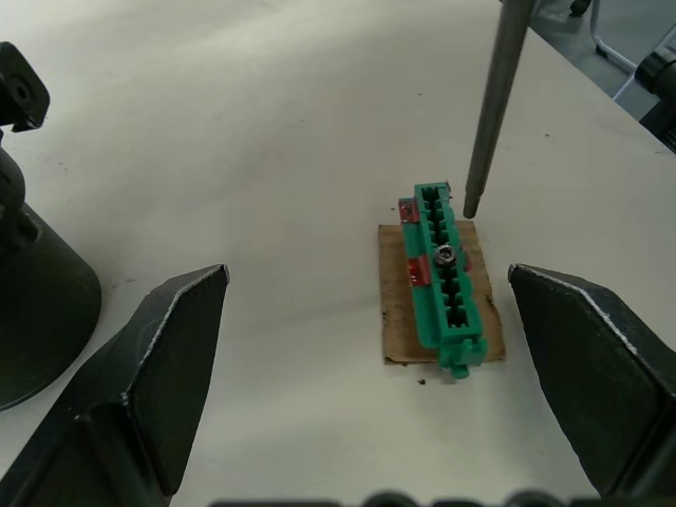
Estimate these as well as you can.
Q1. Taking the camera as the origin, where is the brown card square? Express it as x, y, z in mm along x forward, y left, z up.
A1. [98, -14, -15]

